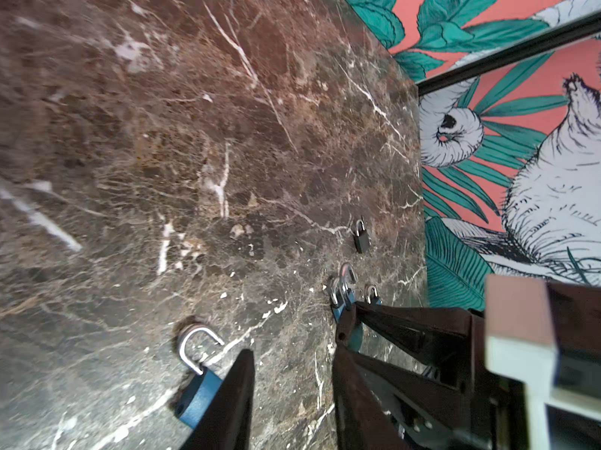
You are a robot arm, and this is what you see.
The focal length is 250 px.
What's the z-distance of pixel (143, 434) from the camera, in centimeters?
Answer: About 19 cm from the camera.
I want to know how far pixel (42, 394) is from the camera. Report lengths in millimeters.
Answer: 147 mm from the camera.
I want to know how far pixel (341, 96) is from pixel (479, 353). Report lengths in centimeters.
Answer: 37 cm or so.
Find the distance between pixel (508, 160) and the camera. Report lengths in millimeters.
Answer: That's 654 mm.
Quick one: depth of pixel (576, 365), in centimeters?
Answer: I'd estimate 9 cm.
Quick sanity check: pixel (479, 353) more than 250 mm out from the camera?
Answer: No.
